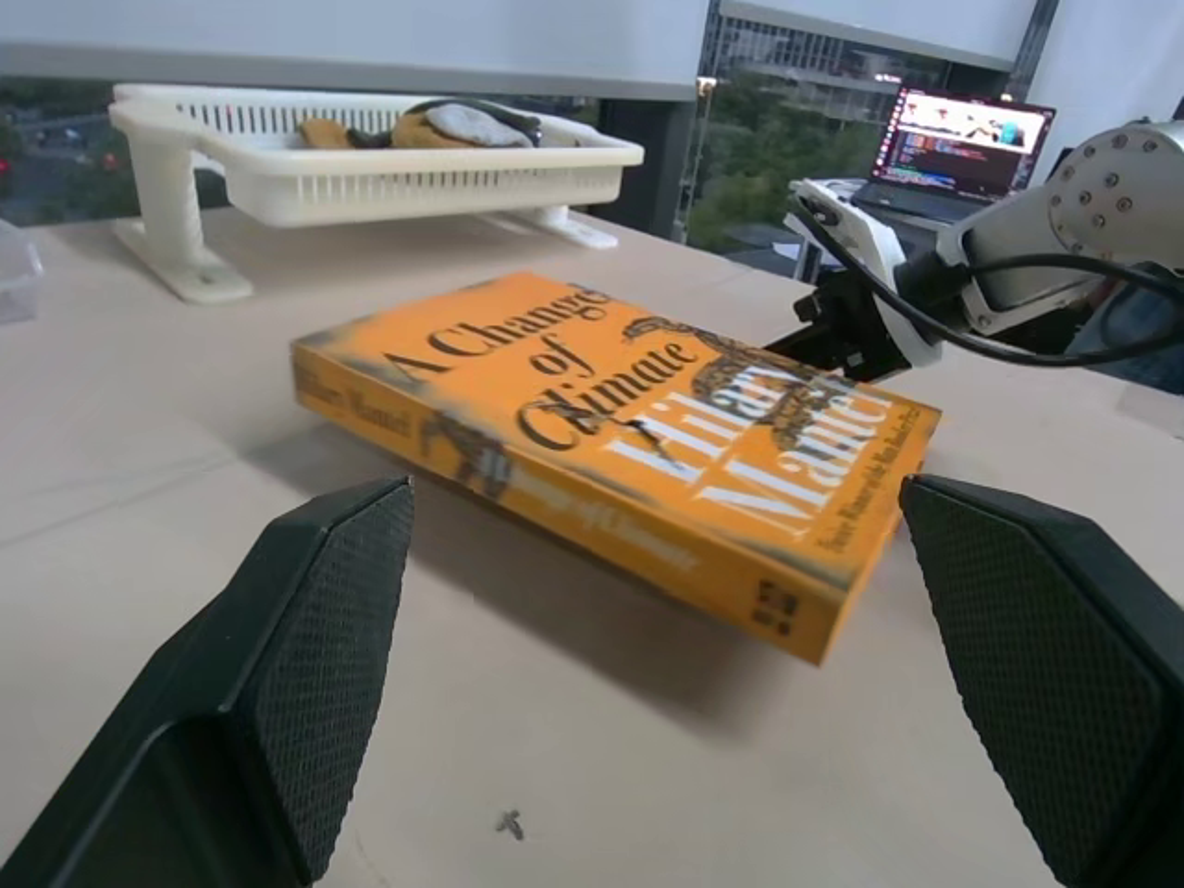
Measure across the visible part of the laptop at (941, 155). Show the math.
True size ≈ 27.4 cm
Edge pixels: (881, 145), (1032, 171)
Size in the image = sqrt((1032 - 881)^2 + (171 - 145)^2) = 153 px
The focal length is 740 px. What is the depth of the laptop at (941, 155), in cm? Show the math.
Distance from the camera = focal length * true size / size in the image = 740 * 27.4 / 153 = 132.5 cm
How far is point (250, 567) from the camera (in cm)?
7.2
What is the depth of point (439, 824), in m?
0.195
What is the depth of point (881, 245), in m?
0.370
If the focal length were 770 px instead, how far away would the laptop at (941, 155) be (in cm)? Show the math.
Distance from the camera = focal length * true size / size in the image = 770 * 27.4 / 153 = 137.9 cm
